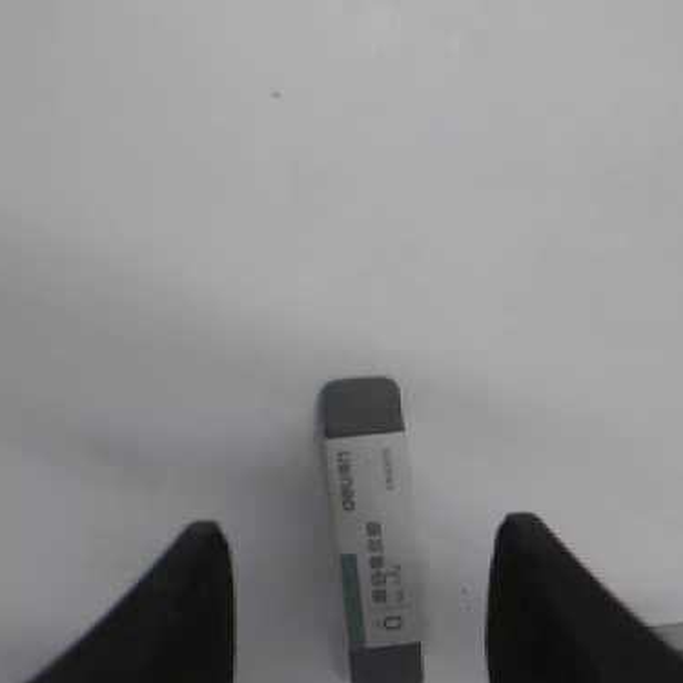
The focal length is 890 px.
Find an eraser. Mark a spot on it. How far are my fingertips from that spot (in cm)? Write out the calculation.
Where the fingertips would meet: pixel (366, 590), depth ≈ 12.1 cm
Eraser: pixel (361, 410), depth ≈ 17.7 cm
Forward = object depth − fingertip depth = 17.7 − 12.1 = 5.6 cm
Right of the fingertips ≈ -0.2 cm
Down from the fingertips ≈ -2.4 cm
Straight-line distance = √(forward² + right² + down²) = √(5.6² + (-0.2)² + (-2.4)²) = 6.1 cm
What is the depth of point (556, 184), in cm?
17.5
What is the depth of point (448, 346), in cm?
18.1
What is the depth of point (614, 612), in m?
0.094
